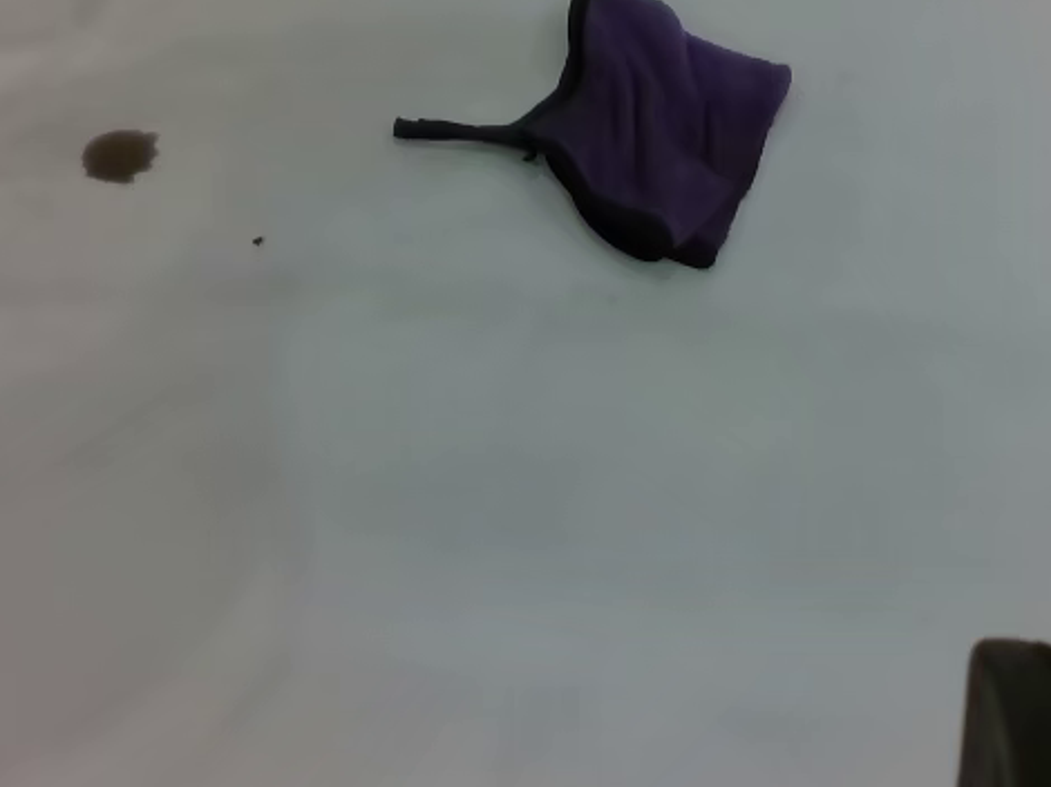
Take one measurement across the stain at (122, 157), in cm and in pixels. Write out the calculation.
Physical span ≈ 3.2 cm
Opposite edges: (83, 157), (155, 157)
Span in the image = 155 - 83 = 72 px
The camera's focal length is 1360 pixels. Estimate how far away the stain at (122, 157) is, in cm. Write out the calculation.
Depth = focal length · physical span / span in the image = 1360 · 3.2 / 72 = 60.4 cm
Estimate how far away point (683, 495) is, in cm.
52.5
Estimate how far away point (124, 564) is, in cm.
51.1
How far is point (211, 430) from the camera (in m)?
0.541
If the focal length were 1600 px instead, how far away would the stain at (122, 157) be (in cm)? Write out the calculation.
Depth = focal length · physical span / span in the image = 1600 · 3.2 / 72 = 71.1 cm
